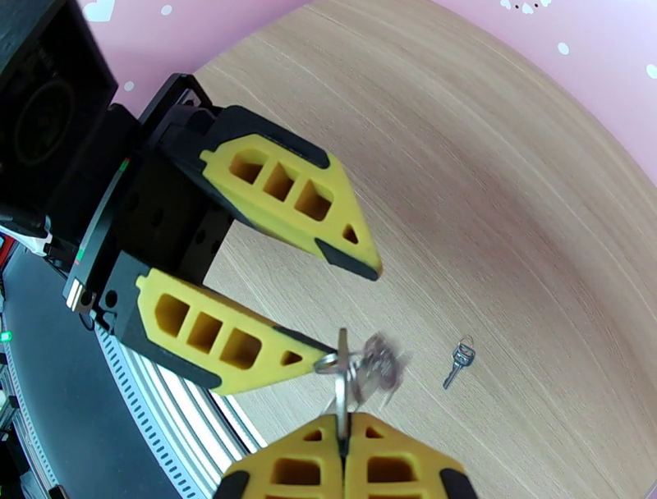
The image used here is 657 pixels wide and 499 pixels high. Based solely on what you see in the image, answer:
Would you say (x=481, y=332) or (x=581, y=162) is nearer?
(x=481, y=332)

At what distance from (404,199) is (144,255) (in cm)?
34.8

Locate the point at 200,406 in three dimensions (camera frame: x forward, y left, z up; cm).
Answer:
(37.7, 17.6, -18.6)

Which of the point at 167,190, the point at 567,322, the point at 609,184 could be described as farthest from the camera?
the point at 609,184

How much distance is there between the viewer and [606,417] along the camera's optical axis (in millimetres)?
302

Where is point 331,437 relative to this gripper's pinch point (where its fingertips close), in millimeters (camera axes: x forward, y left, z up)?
(-13, 5, 5)

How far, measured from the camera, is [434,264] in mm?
390

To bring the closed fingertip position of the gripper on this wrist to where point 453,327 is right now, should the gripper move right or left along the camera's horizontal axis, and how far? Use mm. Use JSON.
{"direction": "right", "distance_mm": 124}

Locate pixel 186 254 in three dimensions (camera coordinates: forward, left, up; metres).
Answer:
(0.132, 0.064, 0.002)

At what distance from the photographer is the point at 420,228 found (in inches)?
15.92

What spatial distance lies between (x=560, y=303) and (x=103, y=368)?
63.9 centimetres

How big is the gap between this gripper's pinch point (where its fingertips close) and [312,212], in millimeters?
68

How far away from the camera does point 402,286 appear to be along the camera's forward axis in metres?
0.388

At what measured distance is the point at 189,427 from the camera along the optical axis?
368mm

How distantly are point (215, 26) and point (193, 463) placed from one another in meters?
0.775

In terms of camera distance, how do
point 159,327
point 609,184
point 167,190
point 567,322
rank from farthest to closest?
1. point 609,184
2. point 567,322
3. point 167,190
4. point 159,327

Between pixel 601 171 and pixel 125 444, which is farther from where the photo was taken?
pixel 601 171

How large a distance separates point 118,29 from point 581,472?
1021 millimetres

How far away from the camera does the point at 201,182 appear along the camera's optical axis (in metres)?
0.106

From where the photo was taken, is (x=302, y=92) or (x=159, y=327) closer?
(x=159, y=327)

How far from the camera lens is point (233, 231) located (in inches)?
17.09

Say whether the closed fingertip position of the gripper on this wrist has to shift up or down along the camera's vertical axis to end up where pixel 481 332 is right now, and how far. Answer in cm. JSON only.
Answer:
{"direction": "down", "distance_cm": 3.5}

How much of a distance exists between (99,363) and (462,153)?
0.610 metres

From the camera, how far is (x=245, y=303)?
40.5cm

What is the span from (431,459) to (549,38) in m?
0.633

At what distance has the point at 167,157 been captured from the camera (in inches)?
4.00

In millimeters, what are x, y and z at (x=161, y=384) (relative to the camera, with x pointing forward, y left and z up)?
(388, 239, -167)
